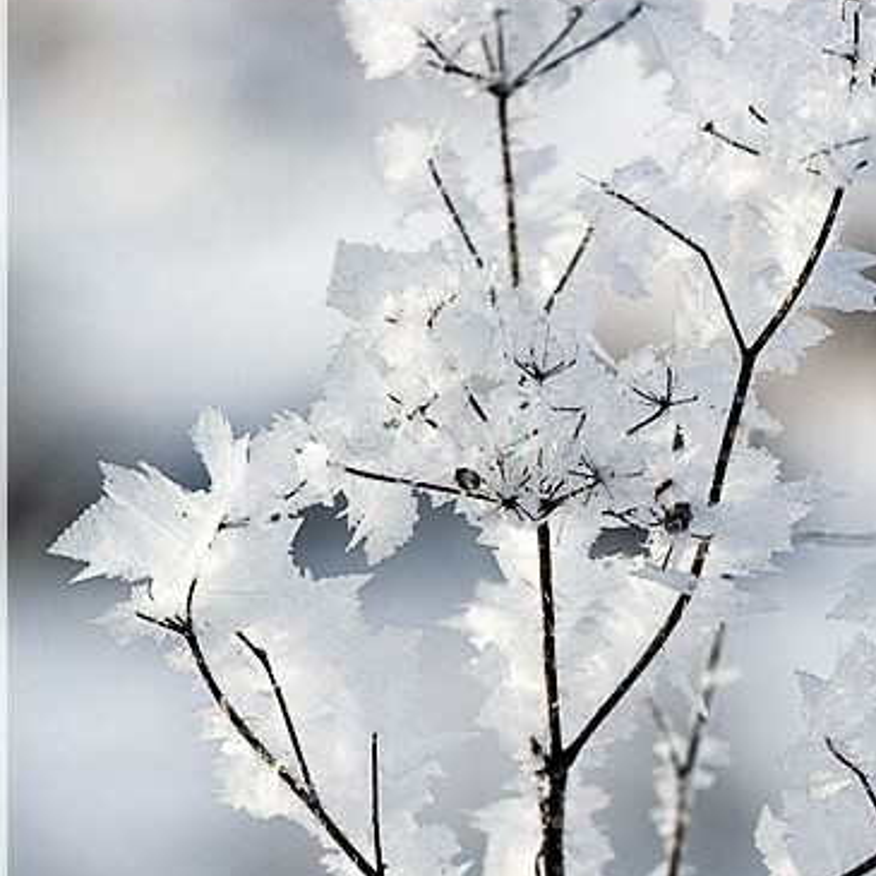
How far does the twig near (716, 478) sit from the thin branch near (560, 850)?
5.7 centimeters

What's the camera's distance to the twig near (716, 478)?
30.0 centimeters

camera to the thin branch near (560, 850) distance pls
31.5 centimeters

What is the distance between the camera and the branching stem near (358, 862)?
31.2 centimeters

